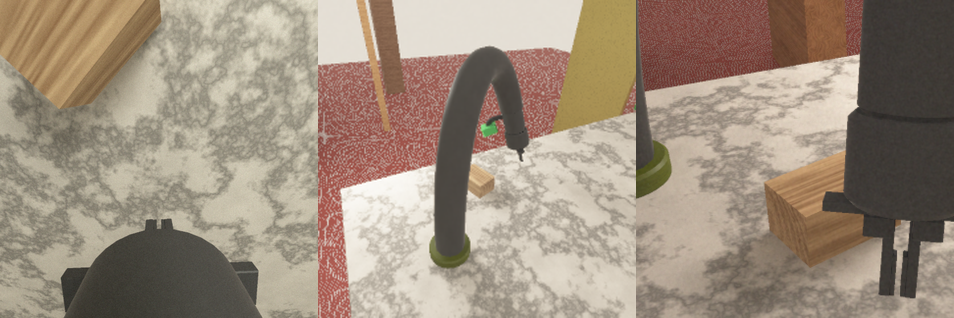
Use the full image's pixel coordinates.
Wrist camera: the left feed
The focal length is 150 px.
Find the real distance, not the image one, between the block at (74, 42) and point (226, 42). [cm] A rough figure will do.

11

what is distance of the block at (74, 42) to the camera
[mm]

85

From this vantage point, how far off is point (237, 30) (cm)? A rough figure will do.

11

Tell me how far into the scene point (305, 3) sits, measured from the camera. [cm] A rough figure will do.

11

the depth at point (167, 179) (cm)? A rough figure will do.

17

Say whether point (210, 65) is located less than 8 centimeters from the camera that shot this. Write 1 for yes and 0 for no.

0

